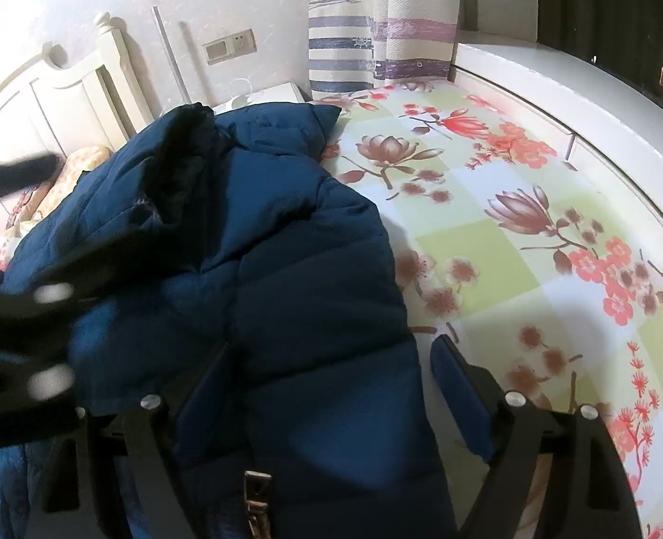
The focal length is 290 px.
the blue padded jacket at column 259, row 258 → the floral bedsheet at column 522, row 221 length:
16.6 cm
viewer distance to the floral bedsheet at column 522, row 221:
16.2 cm
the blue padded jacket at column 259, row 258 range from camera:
13.7 cm
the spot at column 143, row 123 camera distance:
80.0 cm
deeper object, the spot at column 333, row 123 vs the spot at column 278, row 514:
the spot at column 333, row 123
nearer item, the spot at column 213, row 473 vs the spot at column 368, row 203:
the spot at column 213, row 473
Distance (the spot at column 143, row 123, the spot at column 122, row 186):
102.2 cm
